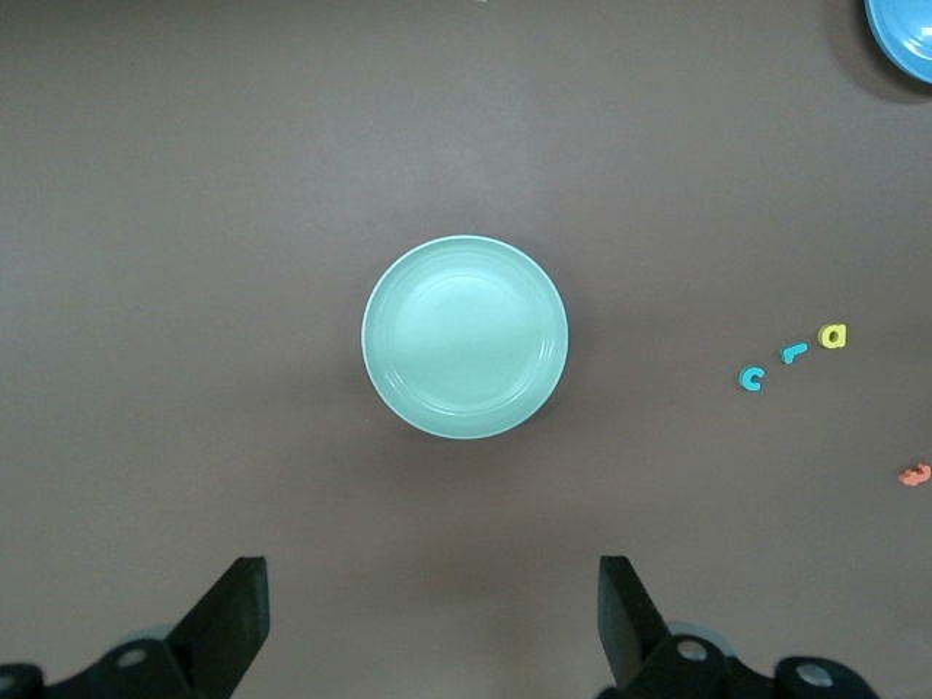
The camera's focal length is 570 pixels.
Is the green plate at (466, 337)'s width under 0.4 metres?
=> yes
